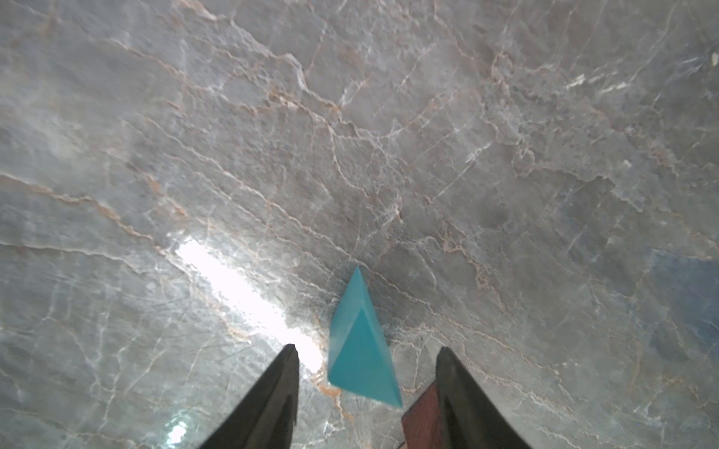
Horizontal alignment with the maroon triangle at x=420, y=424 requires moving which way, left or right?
right
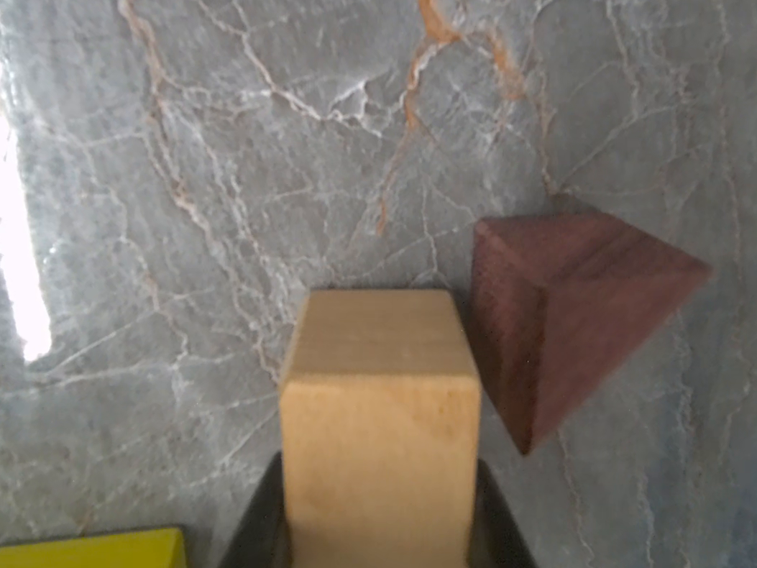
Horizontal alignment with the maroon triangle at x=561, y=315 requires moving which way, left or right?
right
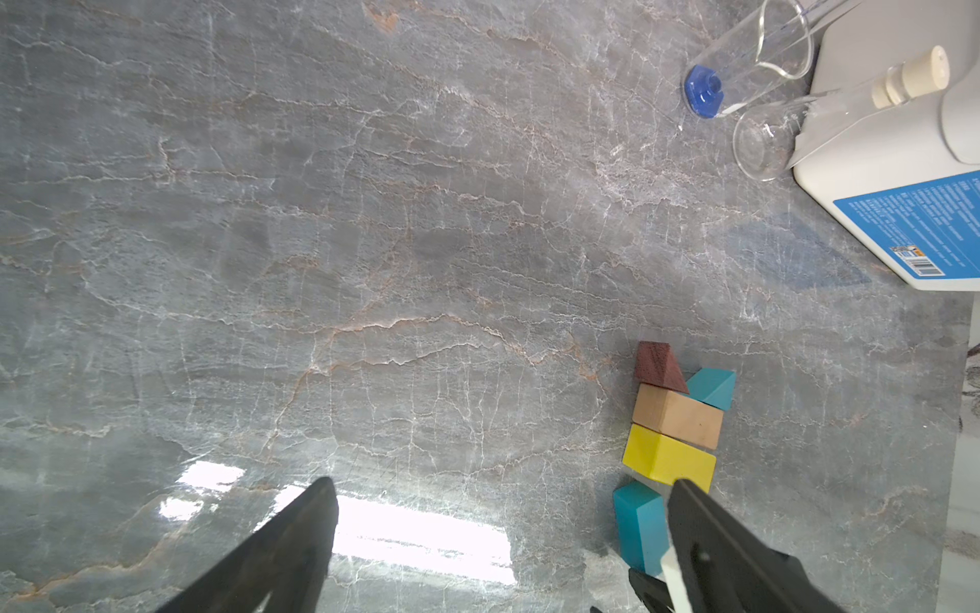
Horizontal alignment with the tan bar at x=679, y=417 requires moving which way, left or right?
right
